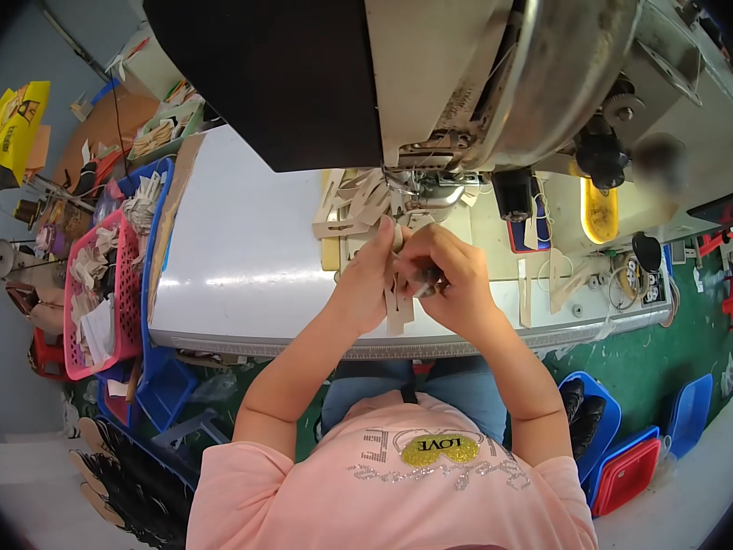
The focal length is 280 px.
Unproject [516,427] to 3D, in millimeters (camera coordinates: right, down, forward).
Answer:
(211, 212, 311)

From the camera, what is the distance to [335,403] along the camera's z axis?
53.7 centimetres

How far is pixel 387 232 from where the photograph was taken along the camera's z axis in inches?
9.78

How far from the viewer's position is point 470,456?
225 millimetres

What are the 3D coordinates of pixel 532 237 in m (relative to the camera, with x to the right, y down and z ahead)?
(0.272, -0.062, 0.400)

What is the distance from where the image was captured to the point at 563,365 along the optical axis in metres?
0.980

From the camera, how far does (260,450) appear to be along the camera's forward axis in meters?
0.242

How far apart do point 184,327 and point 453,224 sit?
0.524 meters

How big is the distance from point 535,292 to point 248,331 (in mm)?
485

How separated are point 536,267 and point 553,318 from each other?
0.299ft

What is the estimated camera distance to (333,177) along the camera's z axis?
457 mm

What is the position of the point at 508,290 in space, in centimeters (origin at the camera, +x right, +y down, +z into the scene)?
(23.1, 2.5, 41.9)

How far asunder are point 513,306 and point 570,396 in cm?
83.1

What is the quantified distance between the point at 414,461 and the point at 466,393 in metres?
0.322

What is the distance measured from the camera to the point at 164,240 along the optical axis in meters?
0.499

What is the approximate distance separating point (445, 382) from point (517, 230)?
337 millimetres

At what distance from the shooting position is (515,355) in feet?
0.862

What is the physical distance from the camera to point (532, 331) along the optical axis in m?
0.394
